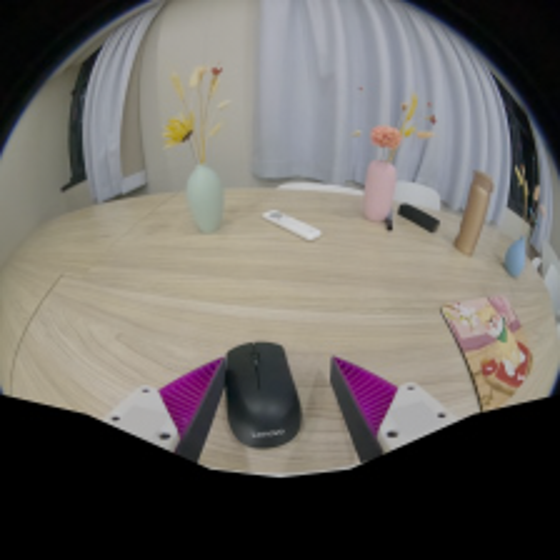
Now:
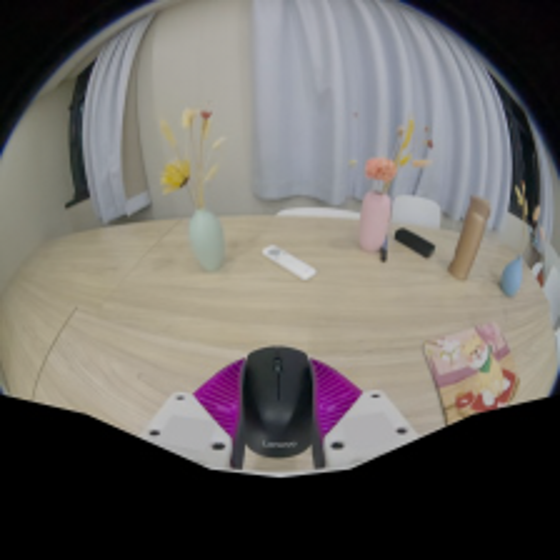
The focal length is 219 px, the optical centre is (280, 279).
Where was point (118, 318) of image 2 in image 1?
[104, 280]
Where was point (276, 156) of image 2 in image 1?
[277, 136]
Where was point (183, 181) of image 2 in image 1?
[186, 134]
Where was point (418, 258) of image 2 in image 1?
[424, 232]
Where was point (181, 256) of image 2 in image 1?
[176, 221]
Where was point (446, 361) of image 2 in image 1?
[465, 325]
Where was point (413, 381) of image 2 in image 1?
[437, 343]
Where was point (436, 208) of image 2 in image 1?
[436, 196]
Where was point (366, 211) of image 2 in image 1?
[370, 180]
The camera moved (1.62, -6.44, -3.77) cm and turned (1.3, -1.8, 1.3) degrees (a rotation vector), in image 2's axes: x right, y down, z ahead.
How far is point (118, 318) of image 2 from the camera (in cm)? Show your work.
In image 1: (104, 280)
Lens distortion: too large to triangulate
Depth ≈ 34.7 cm
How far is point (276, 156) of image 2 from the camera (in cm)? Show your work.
In image 1: (277, 136)
Lens distortion: too large to triangulate
Depth ≈ 88.2 cm
